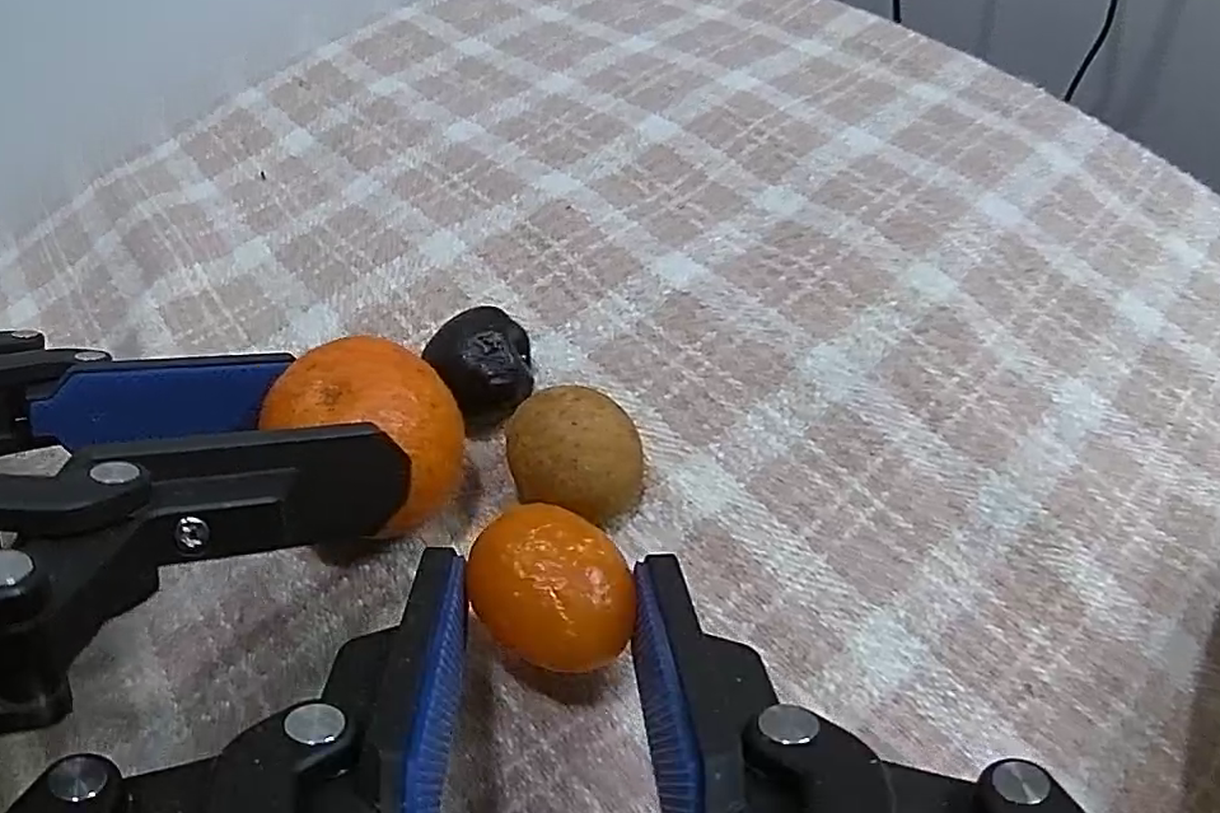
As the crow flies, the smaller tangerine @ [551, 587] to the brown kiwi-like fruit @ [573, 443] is 1.4 inches.
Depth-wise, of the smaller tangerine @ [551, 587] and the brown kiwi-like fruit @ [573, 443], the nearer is the smaller tangerine.
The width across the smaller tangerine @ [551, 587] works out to 1.1 inches.
